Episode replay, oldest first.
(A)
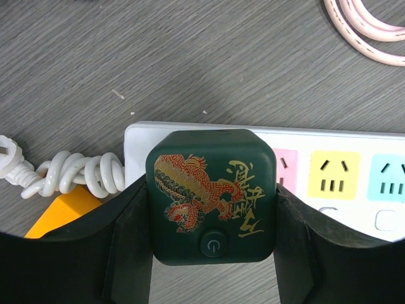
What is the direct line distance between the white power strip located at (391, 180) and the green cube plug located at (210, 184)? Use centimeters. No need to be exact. 14 centimetres.
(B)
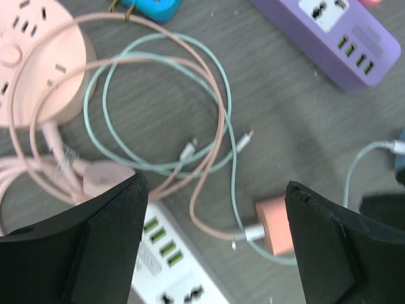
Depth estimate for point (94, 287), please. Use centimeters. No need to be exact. 9 centimetres.
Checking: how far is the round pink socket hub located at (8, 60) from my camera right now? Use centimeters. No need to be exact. 20 centimetres.
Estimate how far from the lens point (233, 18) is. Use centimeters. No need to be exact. 24 centimetres.
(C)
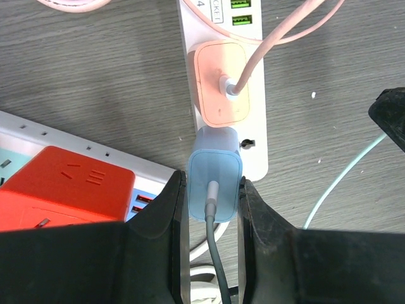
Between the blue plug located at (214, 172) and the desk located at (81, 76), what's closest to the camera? The blue plug.
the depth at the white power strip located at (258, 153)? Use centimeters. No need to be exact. 20 centimetres.
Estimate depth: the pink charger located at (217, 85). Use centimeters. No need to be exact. 14 centimetres.
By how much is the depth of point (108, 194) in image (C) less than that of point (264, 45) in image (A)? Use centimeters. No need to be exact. 4 centimetres.
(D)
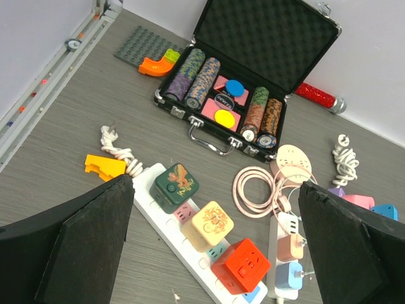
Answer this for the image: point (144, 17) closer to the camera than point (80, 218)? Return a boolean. False
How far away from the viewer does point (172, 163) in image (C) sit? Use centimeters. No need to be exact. 23 centimetres.
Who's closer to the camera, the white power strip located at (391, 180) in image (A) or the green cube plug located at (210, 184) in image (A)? The green cube plug.
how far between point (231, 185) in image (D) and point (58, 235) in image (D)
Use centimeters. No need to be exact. 51 centimetres.
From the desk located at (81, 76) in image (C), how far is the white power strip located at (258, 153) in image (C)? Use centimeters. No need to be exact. 14 centimetres.
